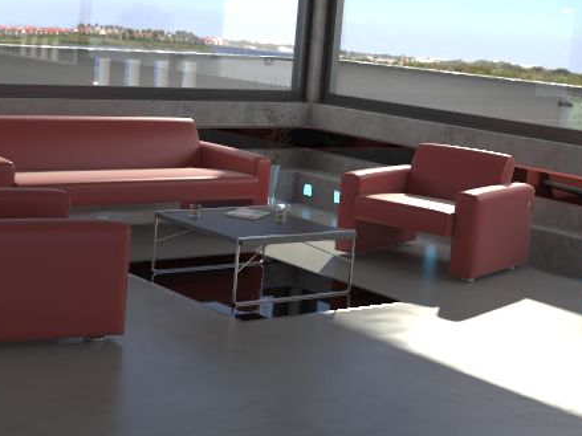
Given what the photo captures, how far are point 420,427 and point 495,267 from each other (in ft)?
12.0

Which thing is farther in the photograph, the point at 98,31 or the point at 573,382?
the point at 98,31

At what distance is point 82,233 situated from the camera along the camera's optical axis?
20.5ft

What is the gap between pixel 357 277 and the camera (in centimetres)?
872

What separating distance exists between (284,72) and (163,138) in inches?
96.0

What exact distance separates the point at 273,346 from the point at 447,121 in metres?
4.86

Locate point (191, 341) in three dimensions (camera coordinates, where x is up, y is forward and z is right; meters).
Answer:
(-0.69, 6.66, -0.56)

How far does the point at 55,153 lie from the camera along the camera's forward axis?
937 cm

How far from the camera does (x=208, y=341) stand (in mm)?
6698

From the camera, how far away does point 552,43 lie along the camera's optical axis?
33.6 ft

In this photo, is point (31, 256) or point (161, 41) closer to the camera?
point (31, 256)

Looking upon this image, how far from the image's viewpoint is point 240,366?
20.6 ft

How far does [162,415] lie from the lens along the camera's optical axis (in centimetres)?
543

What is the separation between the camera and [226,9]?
1151 cm

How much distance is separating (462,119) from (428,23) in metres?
1.02

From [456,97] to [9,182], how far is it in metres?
4.55

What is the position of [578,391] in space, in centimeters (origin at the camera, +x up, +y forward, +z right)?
(-90, 650, 150)

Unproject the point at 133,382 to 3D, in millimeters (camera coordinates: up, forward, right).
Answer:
(-813, 5845, -782)

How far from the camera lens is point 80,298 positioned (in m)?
6.30

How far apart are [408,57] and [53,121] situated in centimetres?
374

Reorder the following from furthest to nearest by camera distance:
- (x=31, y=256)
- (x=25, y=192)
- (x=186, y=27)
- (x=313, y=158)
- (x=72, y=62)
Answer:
(x=313, y=158) → (x=186, y=27) → (x=72, y=62) → (x=25, y=192) → (x=31, y=256)

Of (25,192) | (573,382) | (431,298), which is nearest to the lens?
(573,382)

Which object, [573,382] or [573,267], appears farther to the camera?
[573,267]
